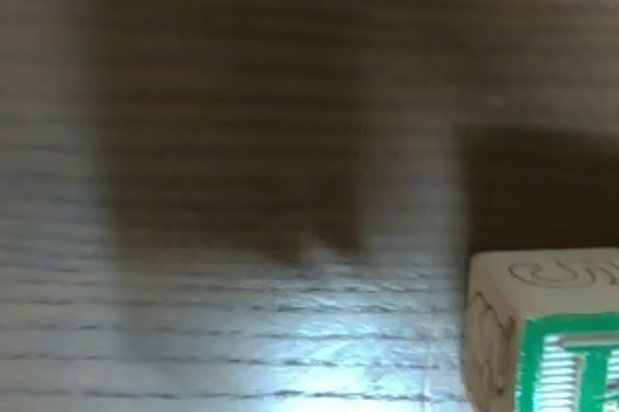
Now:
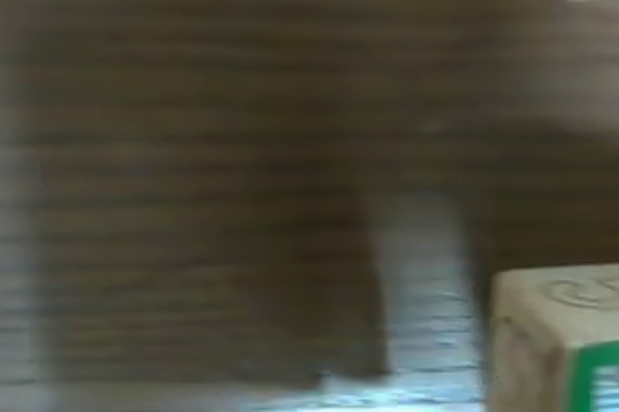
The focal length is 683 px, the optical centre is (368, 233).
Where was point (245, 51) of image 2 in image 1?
[344, 29]
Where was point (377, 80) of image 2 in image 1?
[453, 59]
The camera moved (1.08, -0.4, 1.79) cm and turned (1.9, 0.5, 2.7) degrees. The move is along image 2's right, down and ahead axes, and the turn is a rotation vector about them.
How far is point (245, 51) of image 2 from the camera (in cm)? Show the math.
Match in image 1: (344, 29)
Lens distortion: small
With the camera's turn undone = (344, 29) rotated by (-1.9, -0.5, -2.7) degrees = (329, 55)
Parallax in x = 329 − 245 = 84 px
Pixels from centre = 329 − 368 = -39 px
Depth = (focal length × move right − pixels from centre × move ahead) ÷ parallax = (683 × 1.08 − (-39) × 1.79) ÷ 84 = (737.64 − (-69.81)) ÷ 84 = 807.45 ÷ 84 = 9.6 cm
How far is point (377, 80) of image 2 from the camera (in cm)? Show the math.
Match in image 1: (453, 59)
Lens distortion: small
With the camera's turn undone = (453, 59) rotated by (-1.9, -0.5, -2.7) degrees = (439, 79)
Parallax in x = 439 − 377 = 62 px
Pixels from centre = 439 − 368 = 71 px
Depth = (focal length × move right − pixels from centre × move ahead) ÷ parallax = (683 × 1.08 − 71 × 1.79) ÷ 62 = (737.64 − 127.09) ÷ 62 = 610.55 ÷ 62 = 9.8 cm
